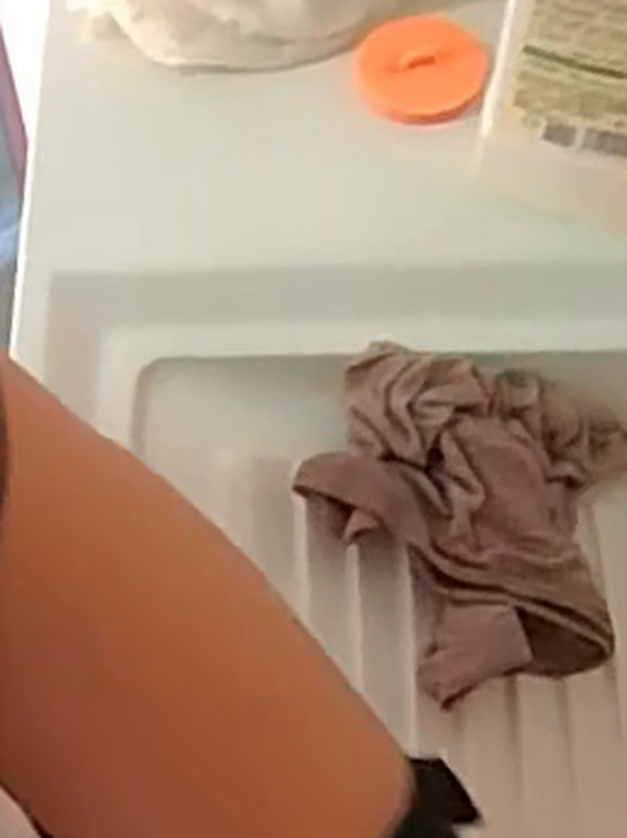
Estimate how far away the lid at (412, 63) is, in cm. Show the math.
Edge pixels: (352, 68), (489, 68)
Real span ≈ 6.0 cm
Apparent span = 489 − 352 = 137 px
Focal length ≈ 1400 px
Distance = focal length × real span ÷ apparent span = 1400 × 6.0 ÷ 137 = 61.3 cm
